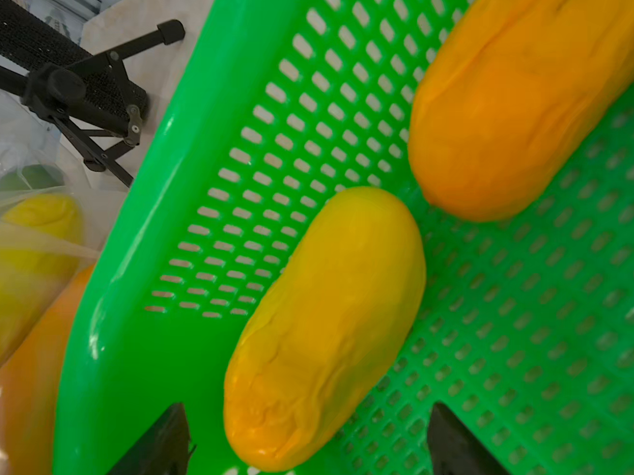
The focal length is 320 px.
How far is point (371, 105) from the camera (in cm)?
13.6
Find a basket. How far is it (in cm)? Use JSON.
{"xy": [599, 337], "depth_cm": 10.9}
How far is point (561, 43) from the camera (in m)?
0.09
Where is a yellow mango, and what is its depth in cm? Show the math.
Position in the image: (329, 325)
Opposite edges: (266, 294), (385, 371)
Apparent size = sqrt((385 - 266)^2 + (371 - 294)^2) = 142 px
Actual size: about 5.4 cm
Distance = focal length * actual size / apparent size = 320 * 5.4 / 142 = 12.2 cm
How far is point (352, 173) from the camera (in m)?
0.15
